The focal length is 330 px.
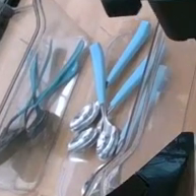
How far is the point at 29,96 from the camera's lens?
0.524 meters

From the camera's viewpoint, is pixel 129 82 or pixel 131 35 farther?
pixel 131 35

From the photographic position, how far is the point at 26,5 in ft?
2.247

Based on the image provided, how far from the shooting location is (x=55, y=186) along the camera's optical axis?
0.407 metres

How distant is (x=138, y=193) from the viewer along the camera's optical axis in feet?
0.216

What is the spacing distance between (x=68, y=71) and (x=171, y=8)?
330mm

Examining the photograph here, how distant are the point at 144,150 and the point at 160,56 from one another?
0.114 metres

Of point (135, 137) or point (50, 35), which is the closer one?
point (135, 137)

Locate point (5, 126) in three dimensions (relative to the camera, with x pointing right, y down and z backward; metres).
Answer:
(-0.125, 0.040, -0.521)

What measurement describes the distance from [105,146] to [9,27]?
399 mm

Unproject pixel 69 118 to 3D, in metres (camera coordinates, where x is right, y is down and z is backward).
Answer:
(-0.033, 0.026, -0.444)

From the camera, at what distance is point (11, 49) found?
2.088 feet

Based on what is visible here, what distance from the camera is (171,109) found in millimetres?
340

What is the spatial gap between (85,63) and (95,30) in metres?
0.055

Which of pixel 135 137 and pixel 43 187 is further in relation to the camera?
pixel 43 187

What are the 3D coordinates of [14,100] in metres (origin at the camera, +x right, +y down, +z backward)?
(-0.119, 0.003, -0.548)

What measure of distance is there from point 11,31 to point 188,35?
21.48 inches

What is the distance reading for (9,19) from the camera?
0.699 m

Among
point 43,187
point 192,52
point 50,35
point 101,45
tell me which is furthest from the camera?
point 50,35

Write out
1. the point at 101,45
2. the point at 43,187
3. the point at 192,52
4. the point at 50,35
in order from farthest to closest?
the point at 50,35, the point at 101,45, the point at 43,187, the point at 192,52

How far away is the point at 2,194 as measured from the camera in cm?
46.5

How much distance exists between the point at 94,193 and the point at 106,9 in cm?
19.3

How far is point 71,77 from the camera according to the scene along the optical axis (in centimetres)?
47.7
